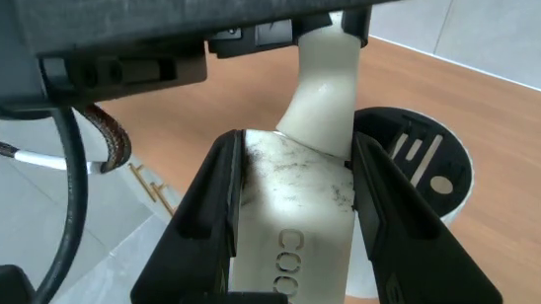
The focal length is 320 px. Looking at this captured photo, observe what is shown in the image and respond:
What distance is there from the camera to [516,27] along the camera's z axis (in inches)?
23.09

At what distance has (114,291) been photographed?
4.294 feet

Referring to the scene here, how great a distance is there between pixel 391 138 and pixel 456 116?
0.381m

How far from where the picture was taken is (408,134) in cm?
34.5

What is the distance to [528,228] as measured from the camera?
1.537 ft

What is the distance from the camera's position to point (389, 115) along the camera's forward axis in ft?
1.182

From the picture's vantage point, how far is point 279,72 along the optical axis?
79.5 centimetres

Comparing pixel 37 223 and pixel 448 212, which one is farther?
pixel 37 223

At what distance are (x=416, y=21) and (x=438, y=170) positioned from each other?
20.71 inches

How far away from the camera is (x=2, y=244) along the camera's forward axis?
990 mm

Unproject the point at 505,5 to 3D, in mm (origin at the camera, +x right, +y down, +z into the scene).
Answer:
(431, -269, 576)

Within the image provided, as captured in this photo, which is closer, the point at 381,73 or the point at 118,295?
the point at 381,73

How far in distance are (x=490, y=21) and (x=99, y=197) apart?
4.139 feet

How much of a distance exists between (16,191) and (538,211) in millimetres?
1257

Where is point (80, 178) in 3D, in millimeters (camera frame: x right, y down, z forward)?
(-85, 12, 142)

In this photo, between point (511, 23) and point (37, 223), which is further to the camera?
point (37, 223)

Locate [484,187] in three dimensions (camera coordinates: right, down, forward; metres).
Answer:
(0.351, 0.058, 0.521)

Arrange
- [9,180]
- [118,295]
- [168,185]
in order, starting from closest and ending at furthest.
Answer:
[168,185] < [9,180] < [118,295]

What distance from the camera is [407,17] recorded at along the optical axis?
2.344 feet

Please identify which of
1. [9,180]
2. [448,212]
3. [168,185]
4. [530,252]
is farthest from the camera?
[9,180]

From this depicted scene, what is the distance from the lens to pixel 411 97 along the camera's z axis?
0.674m

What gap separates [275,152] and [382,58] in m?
0.725
